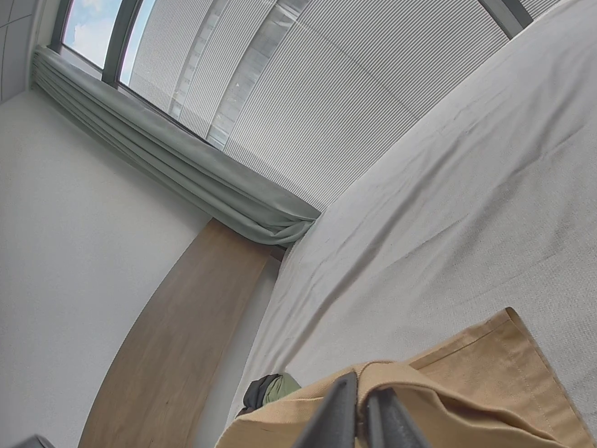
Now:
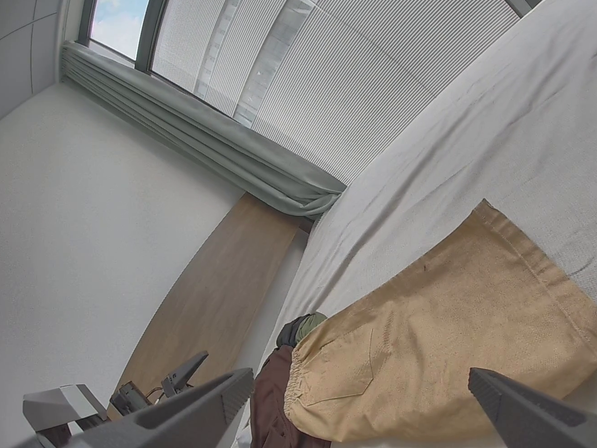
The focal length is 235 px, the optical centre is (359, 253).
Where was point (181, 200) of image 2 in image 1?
[144, 227]
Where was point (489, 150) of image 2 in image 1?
[489, 203]
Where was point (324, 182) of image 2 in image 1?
[296, 208]
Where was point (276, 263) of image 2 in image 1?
[244, 298]
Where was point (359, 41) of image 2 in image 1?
[338, 58]
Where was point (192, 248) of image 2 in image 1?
[154, 282]
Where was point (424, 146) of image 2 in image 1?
[406, 182]
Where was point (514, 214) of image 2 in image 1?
[525, 307]
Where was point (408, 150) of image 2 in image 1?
[388, 183]
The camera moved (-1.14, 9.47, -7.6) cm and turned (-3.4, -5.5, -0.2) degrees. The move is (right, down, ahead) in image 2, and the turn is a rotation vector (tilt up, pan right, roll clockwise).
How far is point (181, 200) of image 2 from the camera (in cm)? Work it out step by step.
Same point in image 1: (144, 227)
Lens distortion: too large to triangulate
Depth by eye ≈ 108.5 cm
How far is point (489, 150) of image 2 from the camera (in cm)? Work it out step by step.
Same point in image 1: (489, 203)
Lens distortion: too large to triangulate
Depth by eye ≈ 37.2 cm
